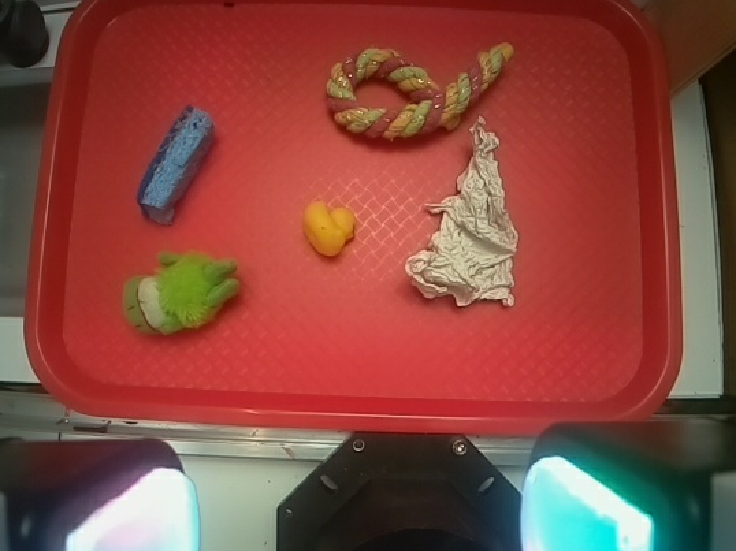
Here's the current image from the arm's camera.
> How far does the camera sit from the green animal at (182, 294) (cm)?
Close to 25.1 centimetres.
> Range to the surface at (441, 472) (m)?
0.252 metres, roughly.
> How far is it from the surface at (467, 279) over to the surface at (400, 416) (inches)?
About 3.6 inches, straight-line.
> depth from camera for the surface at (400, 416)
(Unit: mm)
The surface at (400, 416) sits about 266 millimetres away.
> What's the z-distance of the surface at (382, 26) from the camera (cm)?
It's 31.3 centimetres away.
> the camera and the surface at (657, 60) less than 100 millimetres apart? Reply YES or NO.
NO
